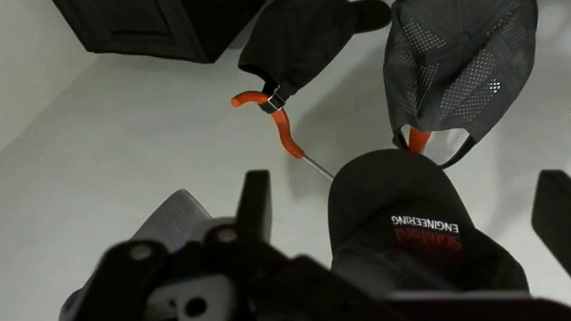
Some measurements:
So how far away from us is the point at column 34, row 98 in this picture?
156.9 cm
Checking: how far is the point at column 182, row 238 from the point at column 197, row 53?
90.8 cm
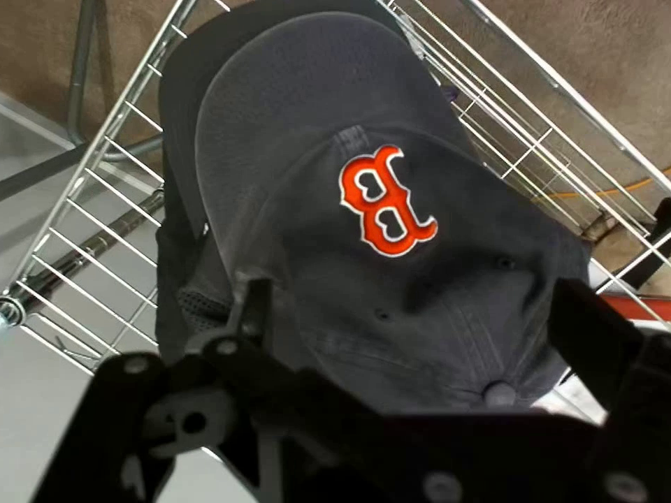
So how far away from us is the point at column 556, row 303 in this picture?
15.9 cm
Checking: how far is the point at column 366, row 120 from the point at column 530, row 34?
116.6 cm
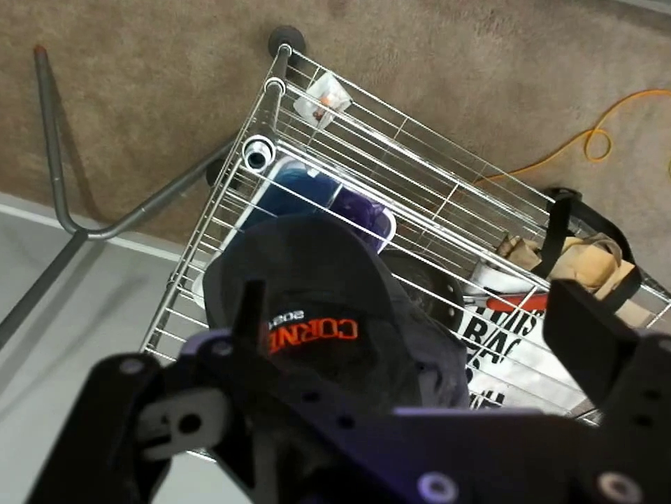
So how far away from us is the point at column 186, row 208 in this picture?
150.8 cm
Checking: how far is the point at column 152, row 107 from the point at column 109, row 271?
46.8 cm
